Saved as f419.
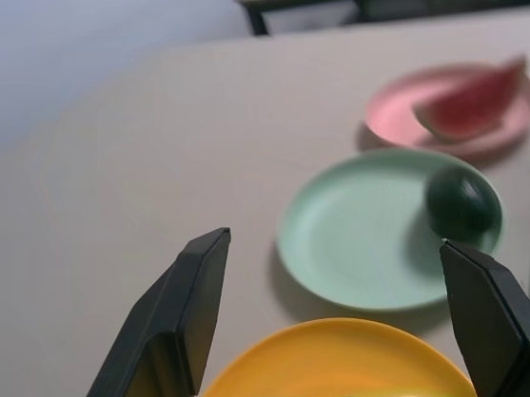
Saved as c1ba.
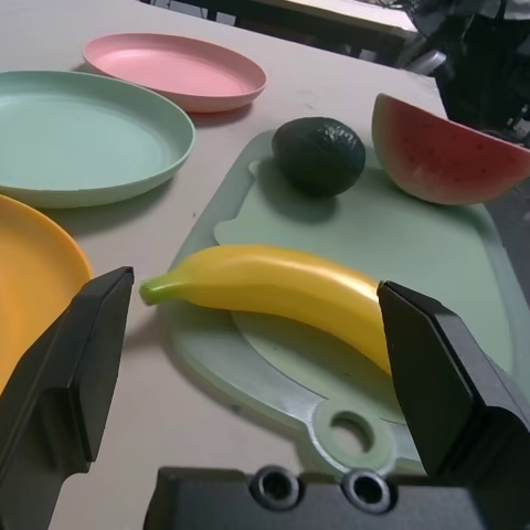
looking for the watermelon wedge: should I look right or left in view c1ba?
Right.

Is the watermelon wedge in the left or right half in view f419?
Right.

